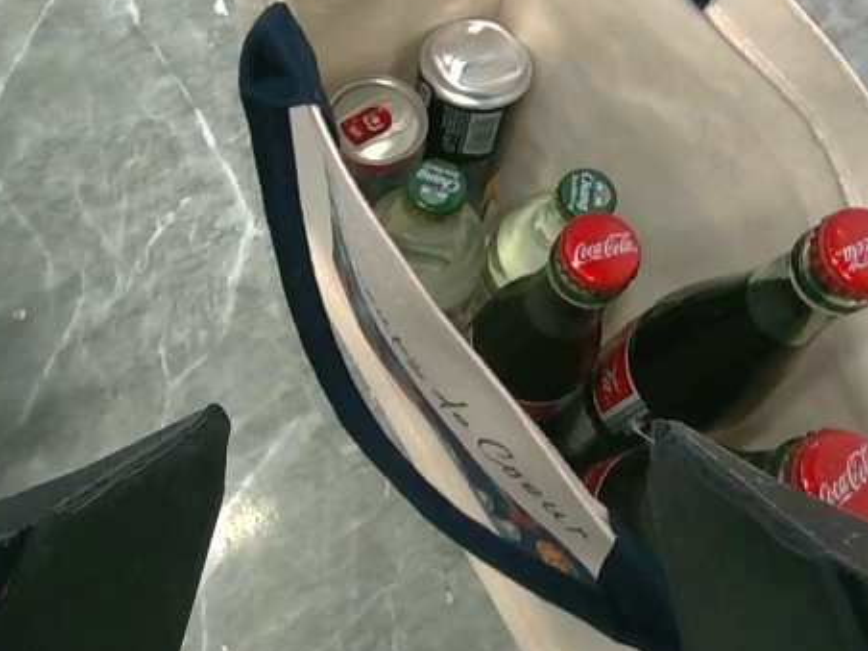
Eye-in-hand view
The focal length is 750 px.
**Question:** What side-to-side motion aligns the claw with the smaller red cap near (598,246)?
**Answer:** 4.6 cm to the right

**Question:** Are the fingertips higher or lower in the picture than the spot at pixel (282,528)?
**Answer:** higher

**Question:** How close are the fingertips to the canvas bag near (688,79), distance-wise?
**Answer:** 23.5 cm

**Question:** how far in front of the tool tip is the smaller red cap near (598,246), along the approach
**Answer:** 9.4 cm

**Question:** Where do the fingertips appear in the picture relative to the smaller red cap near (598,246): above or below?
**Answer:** below

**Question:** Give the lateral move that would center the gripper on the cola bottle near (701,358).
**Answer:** 9.1 cm to the right

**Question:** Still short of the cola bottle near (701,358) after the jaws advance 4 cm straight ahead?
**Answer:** yes

